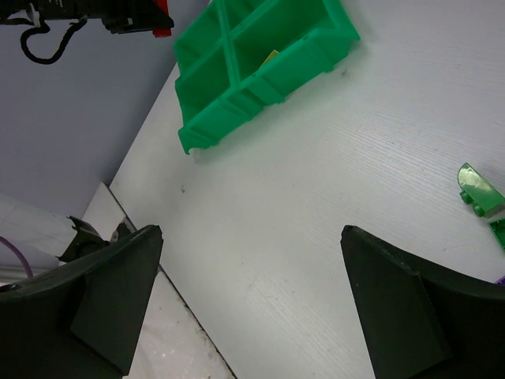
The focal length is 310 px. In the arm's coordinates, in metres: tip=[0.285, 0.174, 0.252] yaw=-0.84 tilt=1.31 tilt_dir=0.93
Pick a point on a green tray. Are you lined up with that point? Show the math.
Green tray: pixel (312, 45)
Where the gripper would land if lowered straight down: (393, 277)
Gap right in the image: about -0.036 m
Gap up in the image: about 0.300 m
Image right, in the arm's axes = (cos(yaw), sin(yaw)) = (cos(-0.84), sin(-0.84)) = (0.667, -0.745)
Image up, in the arm's axes = (-sin(yaw), cos(yaw)) = (0.745, 0.667)
Move = gap right * image right + gap up * image up = -0.036 * (0.667, -0.745) + 0.300 * (0.745, 0.667) = (0.199, 0.227) m
Goal = tip + move = (0.285, 0.174) + (0.199, 0.227) = (0.484, 0.401) m
Length of the move = sqrt(0.199^2 + 0.227^2) = 0.302 m
Lined up (within 0.02 m)? 0.302 >= 0.02, so no
